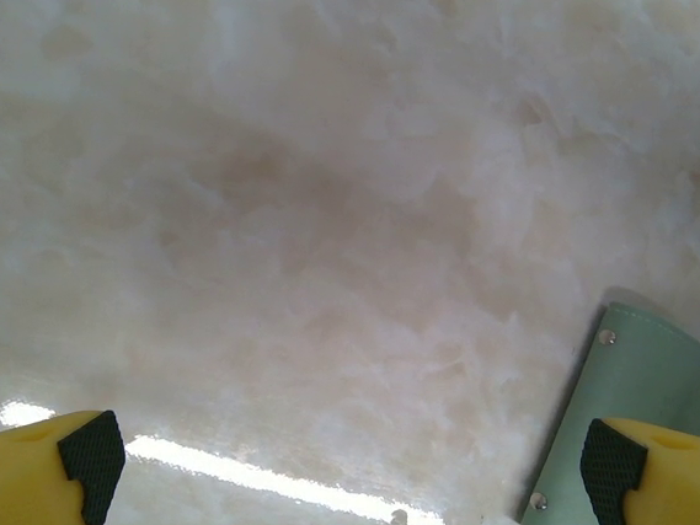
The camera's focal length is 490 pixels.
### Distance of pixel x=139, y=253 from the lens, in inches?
6.2 inches

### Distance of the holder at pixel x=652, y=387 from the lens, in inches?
7.8 inches

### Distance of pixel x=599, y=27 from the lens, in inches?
8.2 inches

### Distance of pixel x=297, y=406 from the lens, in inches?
6.9 inches

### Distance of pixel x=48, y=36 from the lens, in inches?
5.8 inches

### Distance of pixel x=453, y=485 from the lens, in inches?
7.6 inches

